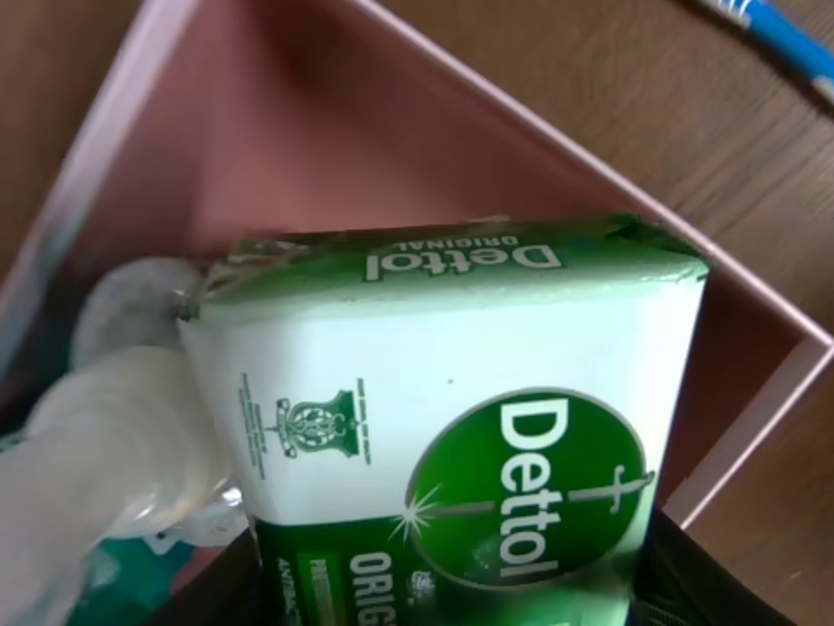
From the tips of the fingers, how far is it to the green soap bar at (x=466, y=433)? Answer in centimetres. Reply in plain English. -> Close to 3.9 centimeters.
